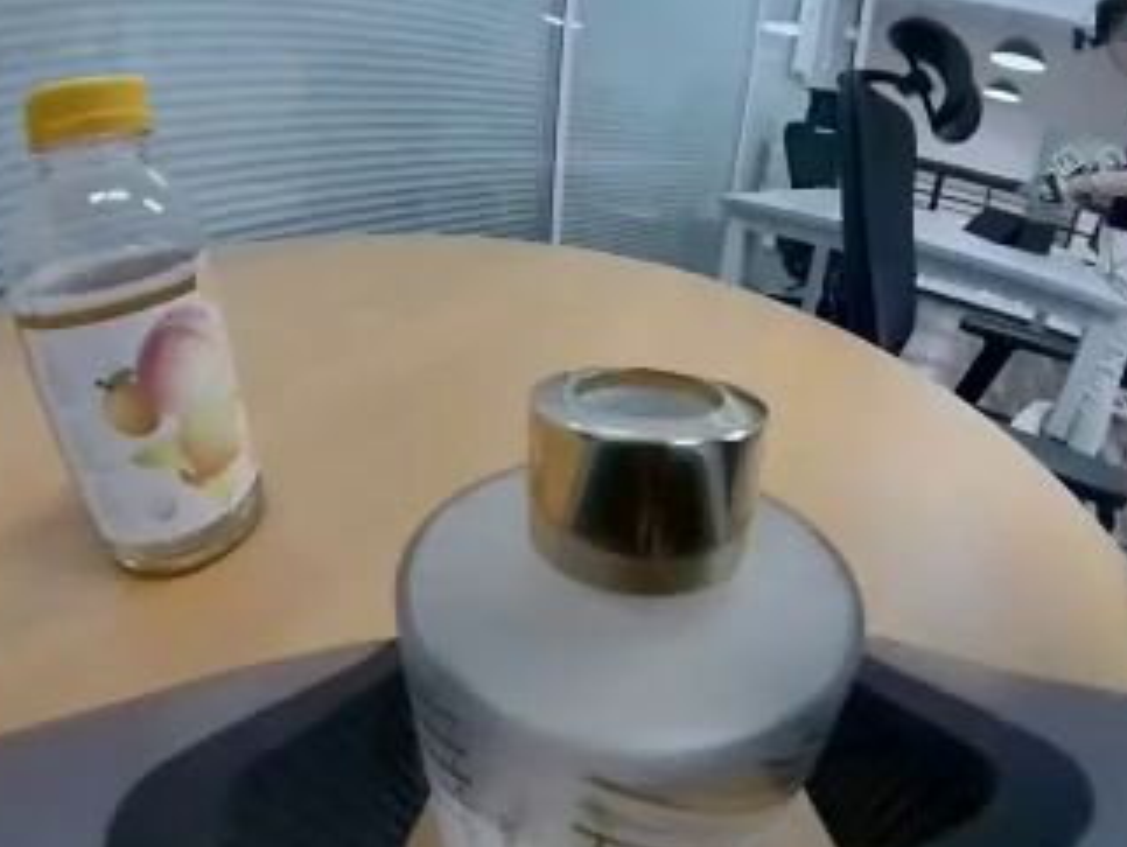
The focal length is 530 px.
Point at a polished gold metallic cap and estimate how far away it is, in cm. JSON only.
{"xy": [649, 467], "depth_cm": 5.2}
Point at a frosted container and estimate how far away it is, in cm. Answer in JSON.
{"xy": [628, 715], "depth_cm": 4.9}
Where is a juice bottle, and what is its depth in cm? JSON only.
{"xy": [134, 365], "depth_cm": 12.9}
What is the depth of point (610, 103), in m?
1.223
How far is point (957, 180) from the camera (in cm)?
358.9
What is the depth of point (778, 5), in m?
1.834
